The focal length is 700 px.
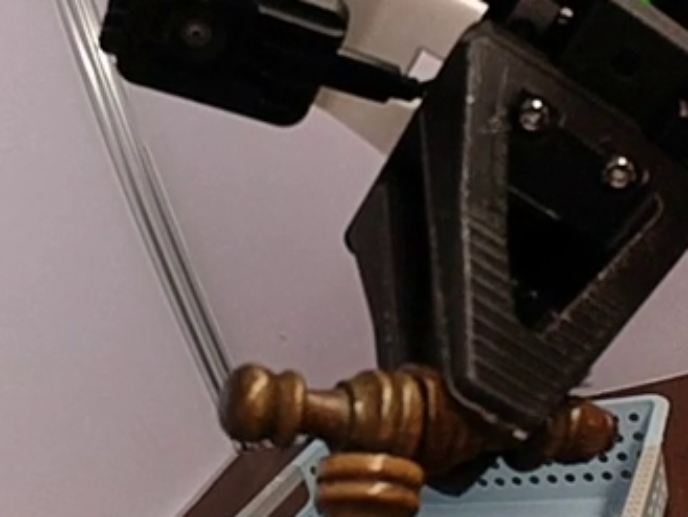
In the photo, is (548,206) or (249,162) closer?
(548,206)

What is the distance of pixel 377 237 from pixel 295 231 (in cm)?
64.2

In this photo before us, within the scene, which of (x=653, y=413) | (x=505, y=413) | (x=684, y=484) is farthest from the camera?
(x=684, y=484)

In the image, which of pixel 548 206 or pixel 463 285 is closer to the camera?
pixel 463 285

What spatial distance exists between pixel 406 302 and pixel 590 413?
0.136 feet

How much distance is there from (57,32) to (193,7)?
2.445ft

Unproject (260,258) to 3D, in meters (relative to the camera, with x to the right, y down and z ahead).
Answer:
(-0.098, 0.000, 0.823)

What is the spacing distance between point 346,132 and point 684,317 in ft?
1.313

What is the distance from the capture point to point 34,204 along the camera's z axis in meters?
0.697

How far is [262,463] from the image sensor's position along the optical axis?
0.784 m

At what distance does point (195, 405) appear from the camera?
32.97 inches

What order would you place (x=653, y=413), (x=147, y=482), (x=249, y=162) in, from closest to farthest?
(x=653, y=413) < (x=147, y=482) < (x=249, y=162)

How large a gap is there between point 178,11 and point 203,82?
0.019m

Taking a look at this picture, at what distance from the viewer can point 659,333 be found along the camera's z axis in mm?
671

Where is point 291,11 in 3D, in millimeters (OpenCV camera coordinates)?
(-11, -54, 147)

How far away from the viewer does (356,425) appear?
0.097 meters

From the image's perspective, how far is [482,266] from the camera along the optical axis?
0.364 ft

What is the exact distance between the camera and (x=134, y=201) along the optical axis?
834 mm

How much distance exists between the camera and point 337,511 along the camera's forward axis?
0.093m

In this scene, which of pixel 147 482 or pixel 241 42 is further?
pixel 147 482

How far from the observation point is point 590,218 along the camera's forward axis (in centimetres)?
13.9

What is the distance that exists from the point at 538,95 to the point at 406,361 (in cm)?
5.8

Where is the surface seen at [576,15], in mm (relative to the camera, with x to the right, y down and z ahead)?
(51, -53, 143)
